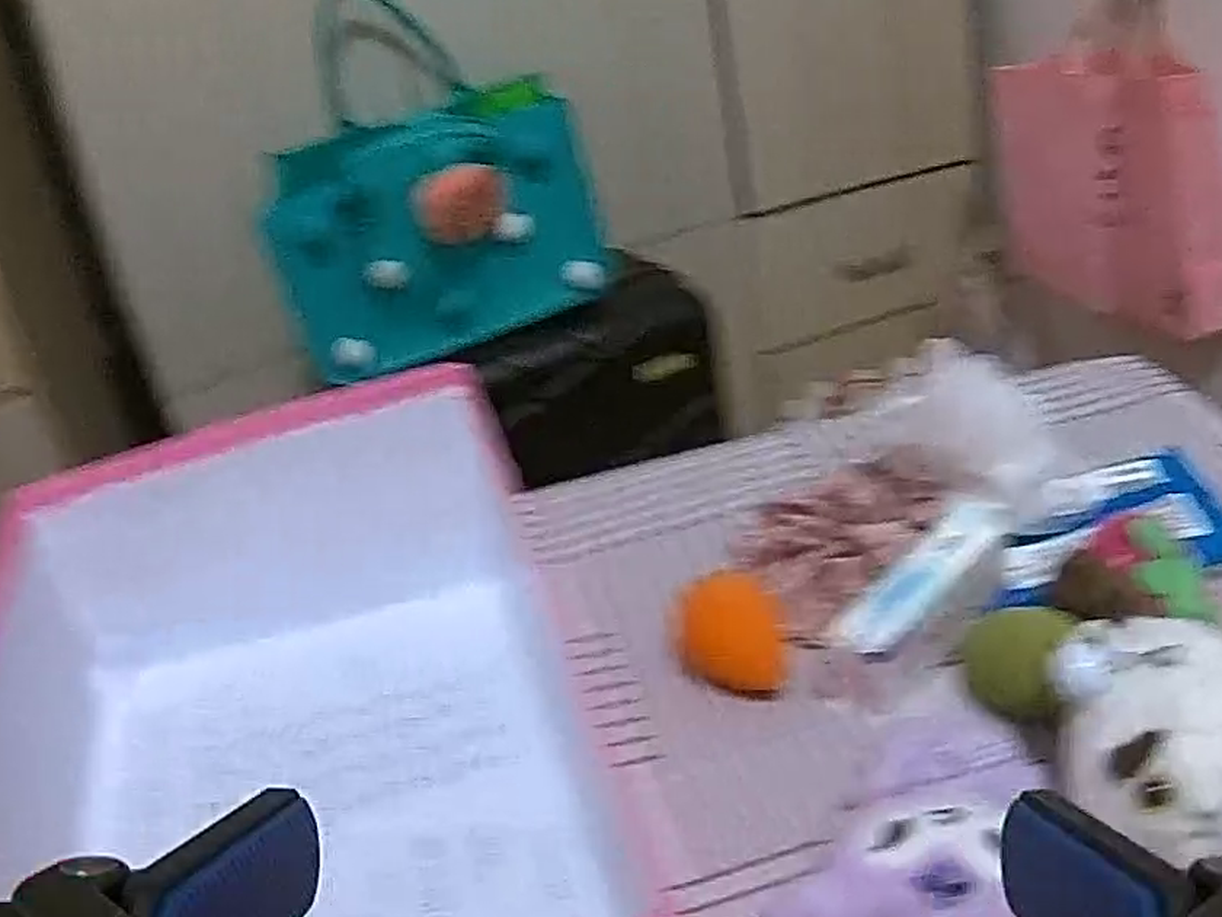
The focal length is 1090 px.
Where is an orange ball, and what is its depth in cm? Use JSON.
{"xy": [731, 623], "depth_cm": 40.4}
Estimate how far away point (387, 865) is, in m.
0.363
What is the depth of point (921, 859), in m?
0.296
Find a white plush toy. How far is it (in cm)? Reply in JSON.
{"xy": [1176, 741], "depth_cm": 28.6}
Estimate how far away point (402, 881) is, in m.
0.357
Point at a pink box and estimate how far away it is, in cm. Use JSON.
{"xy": [303, 597], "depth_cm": 46.6}
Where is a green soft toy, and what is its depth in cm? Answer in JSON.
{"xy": [1005, 649], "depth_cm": 37.8}
